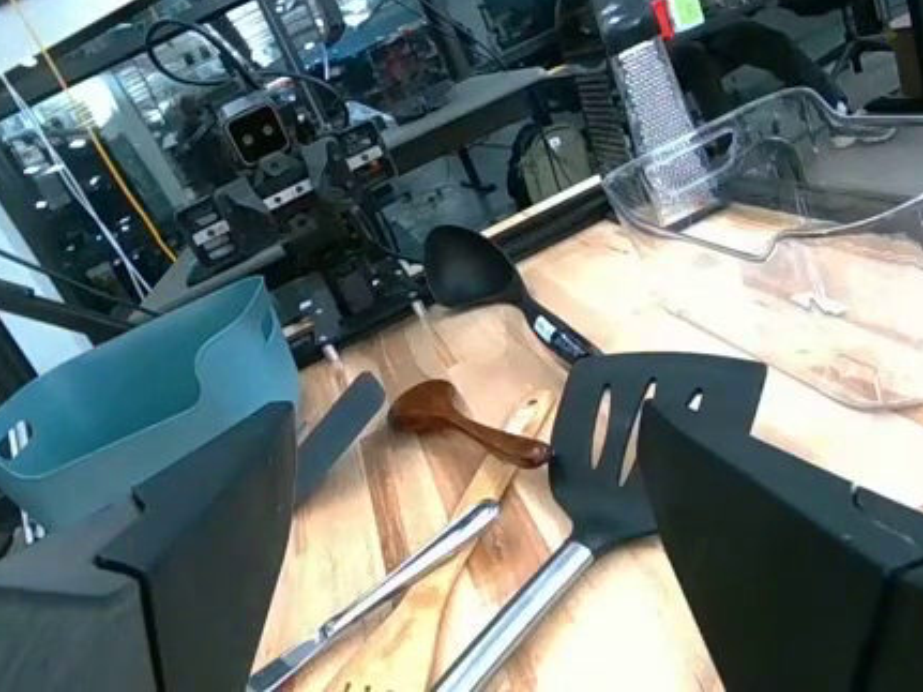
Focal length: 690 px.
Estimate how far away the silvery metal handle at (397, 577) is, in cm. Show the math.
Real size ≈ 11.4 cm
Edge pixels: (324, 631), (497, 505)
Apparent size = sqrt((497 - 324)^2 + (631 - 505)^2) = 214 px
Distance from the camera = focal length * real size / apparent size = 690 * 11.4 / 214 = 36.8 cm
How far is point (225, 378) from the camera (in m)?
0.56
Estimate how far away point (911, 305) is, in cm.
40.6
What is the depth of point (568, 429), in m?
0.40
